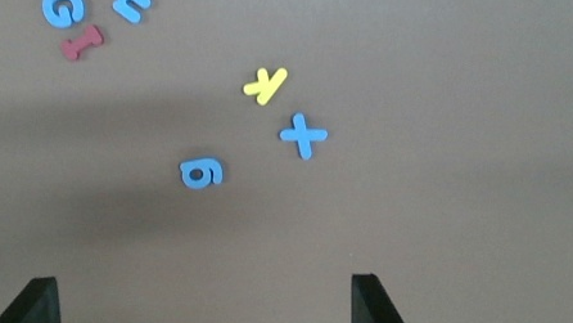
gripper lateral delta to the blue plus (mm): right by 63
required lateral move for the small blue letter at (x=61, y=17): left
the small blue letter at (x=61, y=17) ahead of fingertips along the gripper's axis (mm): 235
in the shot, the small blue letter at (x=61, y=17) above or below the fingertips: above
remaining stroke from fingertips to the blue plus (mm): 235
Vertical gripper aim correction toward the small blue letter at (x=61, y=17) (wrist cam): up
